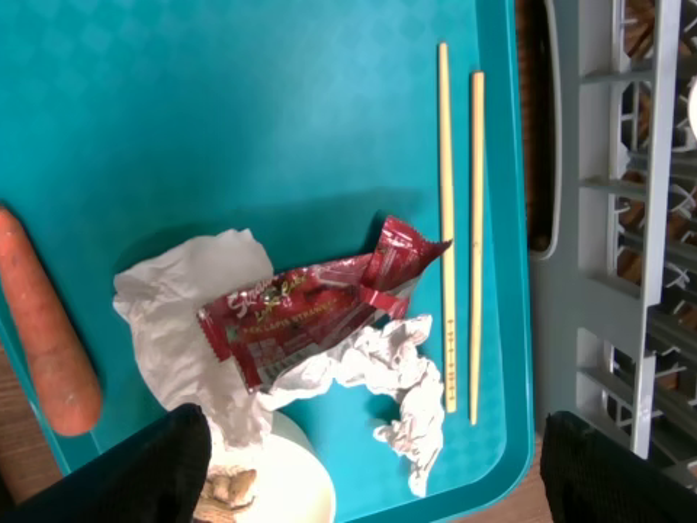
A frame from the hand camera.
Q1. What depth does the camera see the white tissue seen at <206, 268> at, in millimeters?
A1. About 257 mm.

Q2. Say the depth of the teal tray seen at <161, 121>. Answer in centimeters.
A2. Looks like 24.4 cm.

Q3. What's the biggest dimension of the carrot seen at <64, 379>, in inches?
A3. Roughly 4.9 in.

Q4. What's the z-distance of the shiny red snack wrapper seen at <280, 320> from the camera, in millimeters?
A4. About 255 mm.

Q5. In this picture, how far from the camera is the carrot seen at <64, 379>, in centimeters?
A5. About 24.8 cm.

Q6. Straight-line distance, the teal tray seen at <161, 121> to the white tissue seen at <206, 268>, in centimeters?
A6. I get 8.0 cm.

